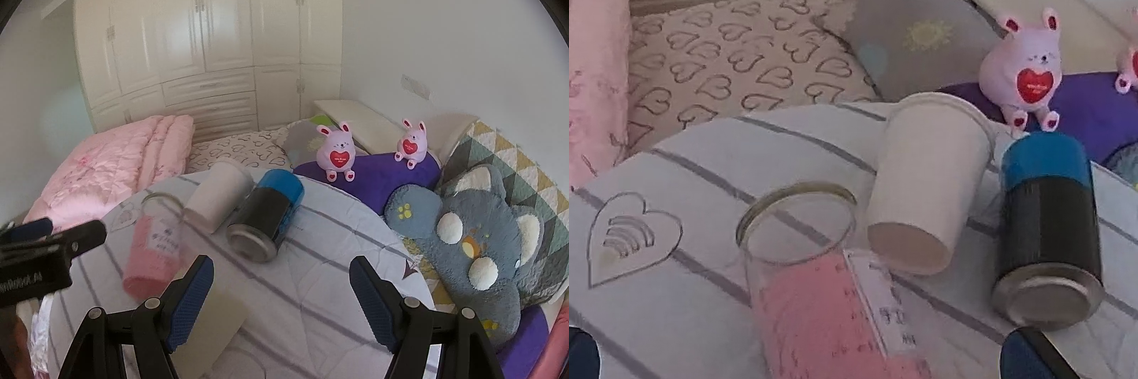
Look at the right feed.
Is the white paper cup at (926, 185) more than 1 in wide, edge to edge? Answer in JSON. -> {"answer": true}
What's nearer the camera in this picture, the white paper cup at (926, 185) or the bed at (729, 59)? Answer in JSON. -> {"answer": "white paper cup"}
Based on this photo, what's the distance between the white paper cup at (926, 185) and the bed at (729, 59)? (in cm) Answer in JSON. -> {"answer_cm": 98.6}
